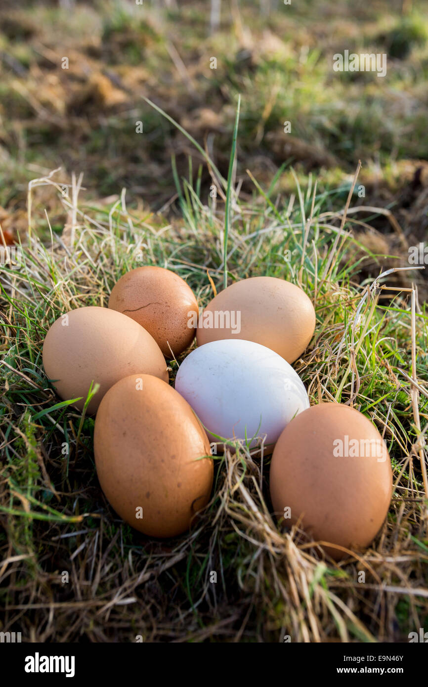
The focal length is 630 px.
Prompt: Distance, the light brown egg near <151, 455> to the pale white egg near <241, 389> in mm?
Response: 44 millimetres

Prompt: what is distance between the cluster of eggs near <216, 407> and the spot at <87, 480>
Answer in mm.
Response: 56 millimetres

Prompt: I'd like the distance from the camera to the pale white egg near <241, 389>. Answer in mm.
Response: 235 millimetres

